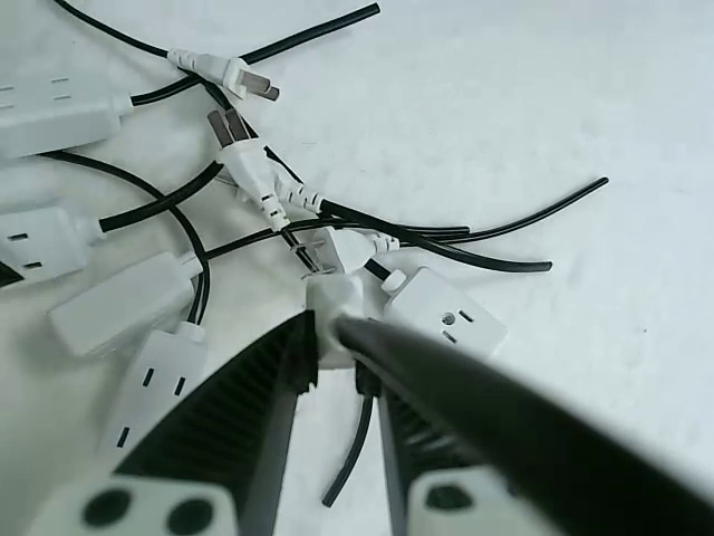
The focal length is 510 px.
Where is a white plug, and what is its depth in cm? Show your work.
Position in the image: (103, 318)
Edges: (115, 275), (145, 330)
Size in pixels = sqrt((145 - 115)^2 + (330 - 275)^2) = 63 px
True size ≈ 2.4 cm
Distance from the camera = focal length * true size / size in pixels = 510 * 2.4 / 63 = 19.4 cm
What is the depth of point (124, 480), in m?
0.07
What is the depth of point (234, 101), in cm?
25.6
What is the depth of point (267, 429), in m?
0.09
